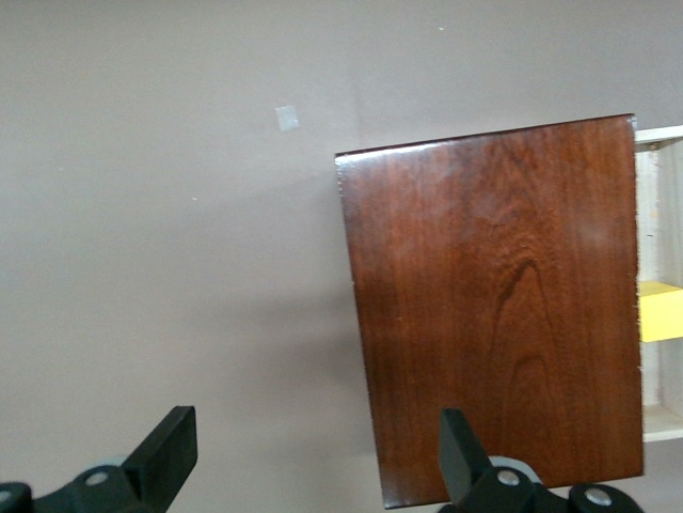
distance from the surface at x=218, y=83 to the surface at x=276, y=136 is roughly ten centimetres
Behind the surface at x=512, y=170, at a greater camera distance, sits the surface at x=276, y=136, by twenty centimetres.
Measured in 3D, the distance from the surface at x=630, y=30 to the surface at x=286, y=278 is fifty-five centimetres.
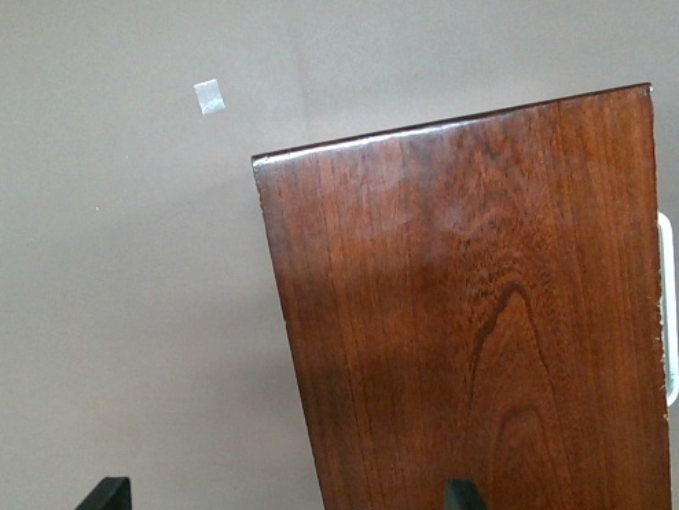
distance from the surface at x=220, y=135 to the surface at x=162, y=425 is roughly thirty-three centimetres
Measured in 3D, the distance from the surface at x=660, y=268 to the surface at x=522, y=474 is seventeen centimetres.
